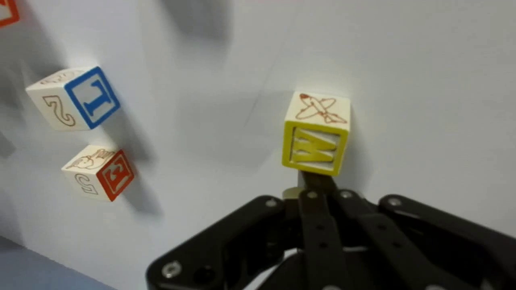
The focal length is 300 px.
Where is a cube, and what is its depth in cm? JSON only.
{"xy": [316, 132], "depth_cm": 14.5}
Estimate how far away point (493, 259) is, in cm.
9.1
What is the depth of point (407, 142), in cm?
16.9
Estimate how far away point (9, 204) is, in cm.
35.6
